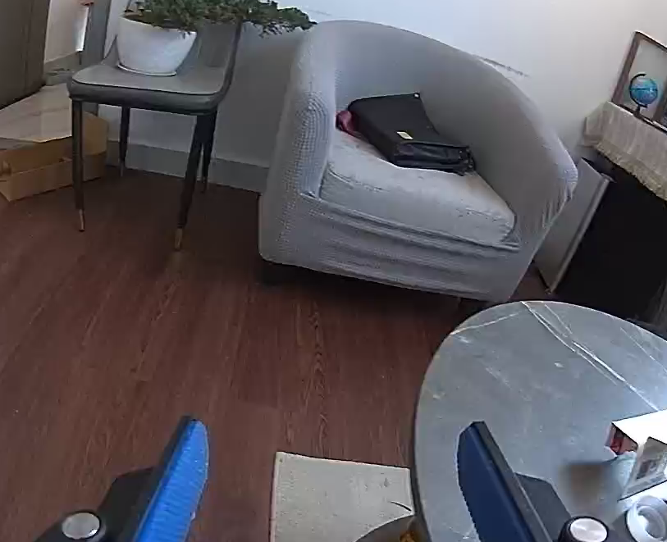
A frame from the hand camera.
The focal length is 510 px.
depth at the potted plant seen at (163, 36) - 4 ft.
viewer distance to the grey armchair seen at (418, 200) - 4 ft.
Euclidean the round grey table seen at (541, 364)–the potted plant seen at (163, 36) - 4 ft.
distance camera to the surface at (59, 47) - 8 ft.
the surface at (280, 25) observed depth - 4 ft.
lens-to-surface at (106, 375) distance - 3 ft.
